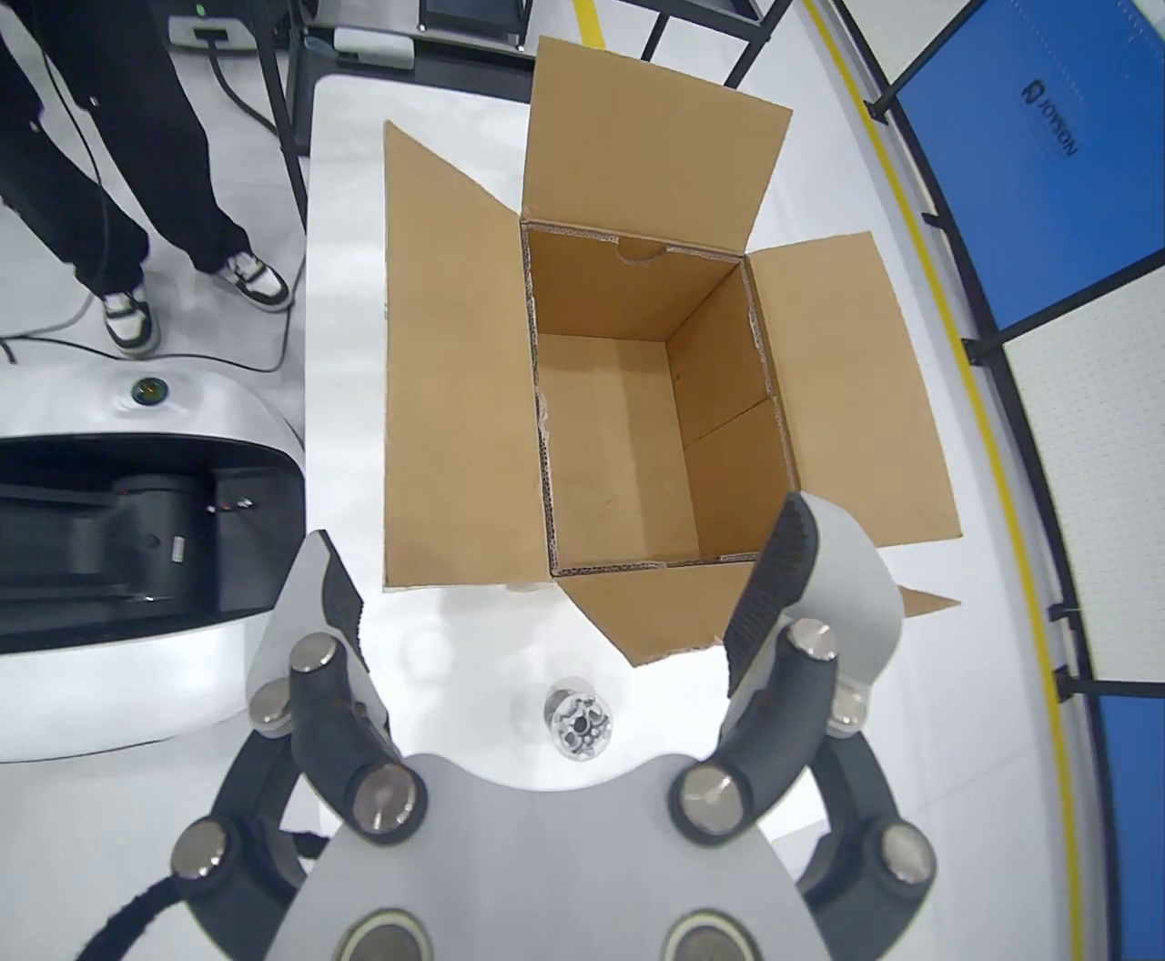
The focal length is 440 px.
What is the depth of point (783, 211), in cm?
171.1
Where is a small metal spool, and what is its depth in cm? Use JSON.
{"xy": [578, 722], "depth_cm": 39.2}
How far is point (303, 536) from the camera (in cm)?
75.6
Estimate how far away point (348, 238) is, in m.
0.489
